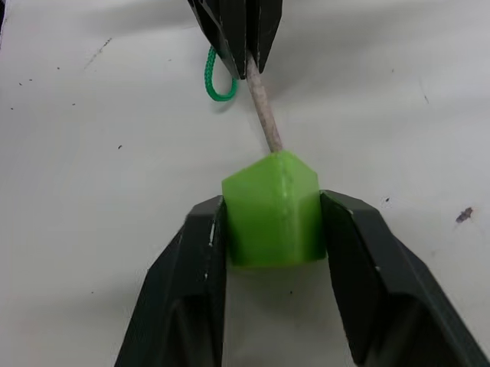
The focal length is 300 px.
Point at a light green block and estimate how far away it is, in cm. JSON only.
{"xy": [271, 209], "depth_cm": 7.9}
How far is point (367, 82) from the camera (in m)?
0.114
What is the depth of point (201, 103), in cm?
11.4
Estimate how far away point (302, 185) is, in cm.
8.6
